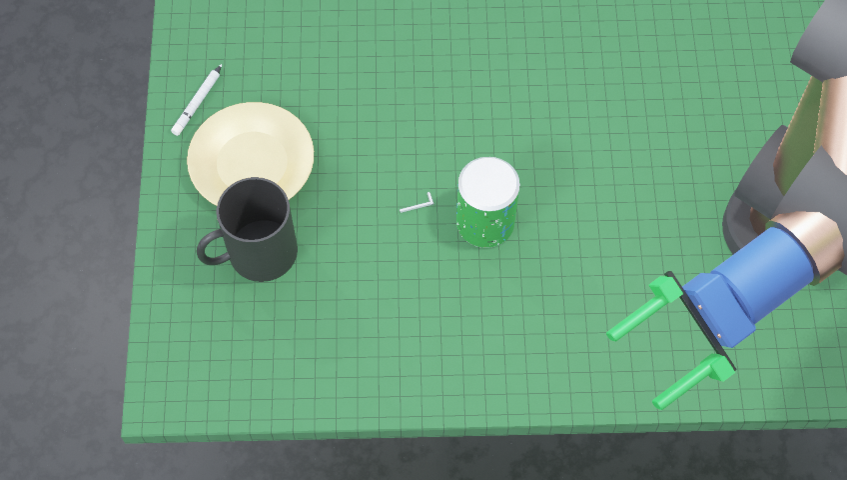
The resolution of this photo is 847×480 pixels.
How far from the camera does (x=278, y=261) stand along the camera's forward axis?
5.419 ft

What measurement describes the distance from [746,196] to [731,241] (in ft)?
0.329

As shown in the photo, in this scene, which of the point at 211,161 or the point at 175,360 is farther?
the point at 211,161

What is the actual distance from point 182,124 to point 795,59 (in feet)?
2.666

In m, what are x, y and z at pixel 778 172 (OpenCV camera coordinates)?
(0.407, -0.077, 1.551)

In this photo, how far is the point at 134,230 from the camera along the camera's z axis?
8.554ft

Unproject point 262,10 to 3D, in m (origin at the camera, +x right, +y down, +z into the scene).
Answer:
(-0.223, -0.316, 1.867)

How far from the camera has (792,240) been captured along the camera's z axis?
4.280 feet

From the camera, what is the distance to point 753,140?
5.828 feet

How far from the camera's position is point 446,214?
5.671 ft

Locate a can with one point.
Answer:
[486,201]

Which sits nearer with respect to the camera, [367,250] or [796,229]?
[796,229]

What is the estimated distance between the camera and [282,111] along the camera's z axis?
1773 mm

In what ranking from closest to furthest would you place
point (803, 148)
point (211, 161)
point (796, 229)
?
1. point (796, 229)
2. point (803, 148)
3. point (211, 161)

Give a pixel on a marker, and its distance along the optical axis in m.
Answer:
(196, 101), 1.789 m

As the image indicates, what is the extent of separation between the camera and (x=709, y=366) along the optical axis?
4.295ft

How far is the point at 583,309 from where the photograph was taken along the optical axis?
167.1 centimetres

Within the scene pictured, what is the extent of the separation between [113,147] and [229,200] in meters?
1.128

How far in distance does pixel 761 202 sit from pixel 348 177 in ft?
1.713
